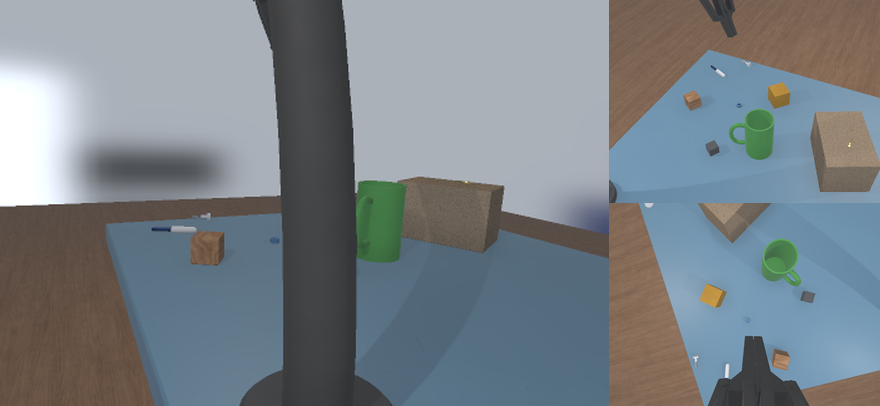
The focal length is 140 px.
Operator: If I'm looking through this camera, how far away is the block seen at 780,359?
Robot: Close to 33.0 cm.
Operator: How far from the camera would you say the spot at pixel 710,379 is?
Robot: The camera is 38.3 cm from the spot at pixel 710,379.
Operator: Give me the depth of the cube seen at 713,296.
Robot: It's about 33.0 cm away.
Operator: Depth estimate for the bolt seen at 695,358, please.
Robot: 37.5 cm or so.
